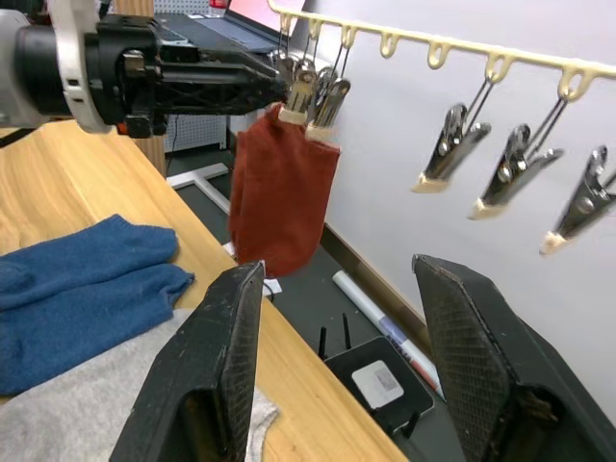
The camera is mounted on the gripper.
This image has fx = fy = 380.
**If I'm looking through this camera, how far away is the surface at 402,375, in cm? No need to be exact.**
101 centimeters.

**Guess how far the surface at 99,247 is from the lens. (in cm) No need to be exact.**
39 centimeters.

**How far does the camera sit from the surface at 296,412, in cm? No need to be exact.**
29 centimeters.

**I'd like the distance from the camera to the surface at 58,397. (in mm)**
269 millimeters.

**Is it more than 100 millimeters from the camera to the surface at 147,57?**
Yep.

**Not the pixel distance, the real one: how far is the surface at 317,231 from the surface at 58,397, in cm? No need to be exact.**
25 centimeters.

